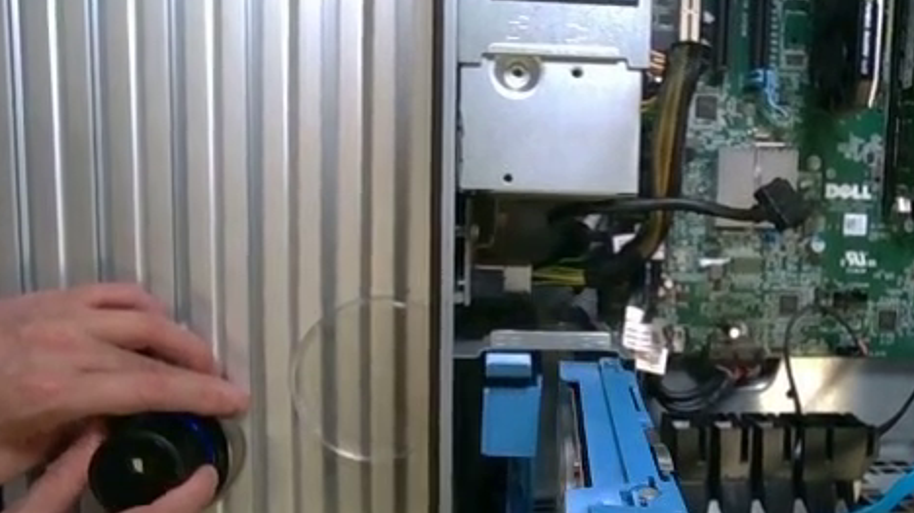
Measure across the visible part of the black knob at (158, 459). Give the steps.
True size: about 4.1 cm
Edges: (150, 414), (165, 493)
Size in pixels = sqrt((165 - 150)^2 + (493 - 414)^2) = 80 px
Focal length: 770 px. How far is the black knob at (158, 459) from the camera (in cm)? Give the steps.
Distance = focal length * true size / size in pixels = 770 * 4.1 / 80 = 39.5 cm
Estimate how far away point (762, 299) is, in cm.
42.7
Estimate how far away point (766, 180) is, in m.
0.413
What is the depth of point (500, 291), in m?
0.297
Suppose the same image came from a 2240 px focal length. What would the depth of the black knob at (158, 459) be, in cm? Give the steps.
Distance = focal length * true size / size in pixels = 2240 * 4.1 / 80 = 114.8 cm
